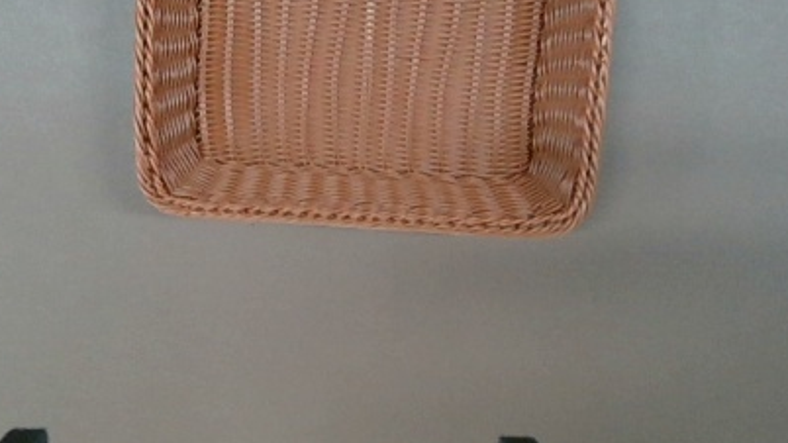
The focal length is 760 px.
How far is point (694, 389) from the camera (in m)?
0.656
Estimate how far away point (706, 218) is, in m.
0.634
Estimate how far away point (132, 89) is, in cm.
62.0
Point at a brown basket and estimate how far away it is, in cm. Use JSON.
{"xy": [365, 55], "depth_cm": 61.2}
